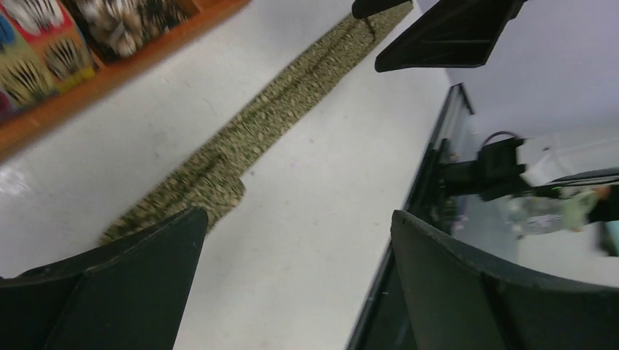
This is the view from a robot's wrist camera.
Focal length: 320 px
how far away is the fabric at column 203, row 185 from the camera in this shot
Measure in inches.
10.0in.
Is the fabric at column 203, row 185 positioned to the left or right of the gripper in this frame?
Left.
